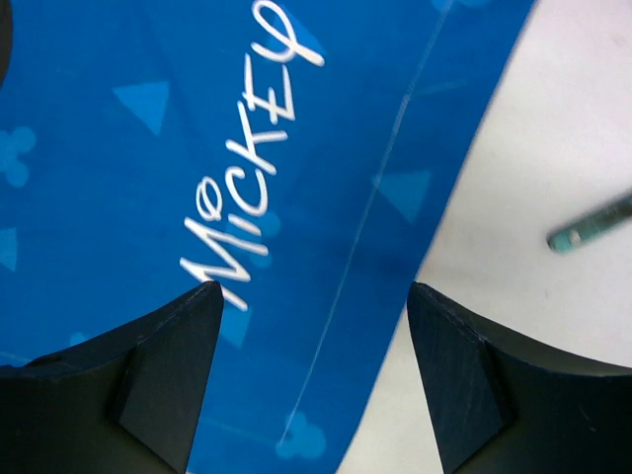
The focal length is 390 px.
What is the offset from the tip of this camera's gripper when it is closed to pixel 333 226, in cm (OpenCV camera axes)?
(1.2, -2.6, 7.9)

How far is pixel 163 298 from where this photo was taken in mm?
246

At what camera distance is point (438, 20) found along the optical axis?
201 mm

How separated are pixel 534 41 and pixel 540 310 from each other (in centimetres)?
15.1

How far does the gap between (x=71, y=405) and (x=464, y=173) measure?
210 mm

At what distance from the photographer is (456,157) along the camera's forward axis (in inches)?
8.49

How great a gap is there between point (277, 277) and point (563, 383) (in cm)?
19.2

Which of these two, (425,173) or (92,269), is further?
(92,269)

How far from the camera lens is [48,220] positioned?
23.9cm

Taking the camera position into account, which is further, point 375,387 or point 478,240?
point 375,387

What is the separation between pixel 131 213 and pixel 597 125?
27.0cm

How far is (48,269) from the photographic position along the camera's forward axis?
0.247 m

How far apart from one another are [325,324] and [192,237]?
0.320 feet

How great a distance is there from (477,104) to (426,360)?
150 millimetres

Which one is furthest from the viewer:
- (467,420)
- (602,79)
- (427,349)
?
(602,79)

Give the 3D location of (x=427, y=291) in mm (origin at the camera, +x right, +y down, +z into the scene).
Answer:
(38, 19, 128)

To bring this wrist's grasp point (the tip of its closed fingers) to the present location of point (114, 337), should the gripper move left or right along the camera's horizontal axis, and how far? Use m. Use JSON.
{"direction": "left", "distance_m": 0.047}

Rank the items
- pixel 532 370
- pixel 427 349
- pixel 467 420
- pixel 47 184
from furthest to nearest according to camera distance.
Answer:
pixel 47 184
pixel 427 349
pixel 467 420
pixel 532 370

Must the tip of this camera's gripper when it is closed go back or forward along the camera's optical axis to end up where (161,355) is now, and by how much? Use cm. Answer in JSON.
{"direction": "back", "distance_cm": 5.5}

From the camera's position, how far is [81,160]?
230mm

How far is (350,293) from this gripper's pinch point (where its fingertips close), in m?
0.092

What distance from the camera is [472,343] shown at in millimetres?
86

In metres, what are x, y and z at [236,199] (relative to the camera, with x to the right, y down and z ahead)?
(-0.045, -0.021, 0.229)

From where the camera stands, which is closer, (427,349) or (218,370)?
(427,349)

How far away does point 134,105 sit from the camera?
0.726 ft

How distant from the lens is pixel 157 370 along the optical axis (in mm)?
92

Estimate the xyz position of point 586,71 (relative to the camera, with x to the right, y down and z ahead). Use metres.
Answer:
(0.144, -0.086, 0.203)
